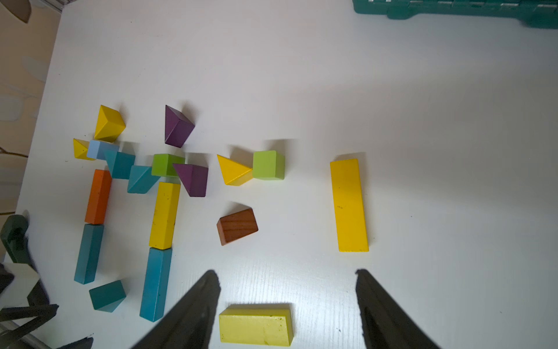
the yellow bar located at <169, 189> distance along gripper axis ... 18.8cm
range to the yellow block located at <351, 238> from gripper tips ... 13.0cm
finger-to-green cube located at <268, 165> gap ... 14.5cm
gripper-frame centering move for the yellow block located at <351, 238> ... 7.0cm right / 6.1cm down
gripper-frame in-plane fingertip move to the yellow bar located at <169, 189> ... 17.4cm left / 6.7cm down
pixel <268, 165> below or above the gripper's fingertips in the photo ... above
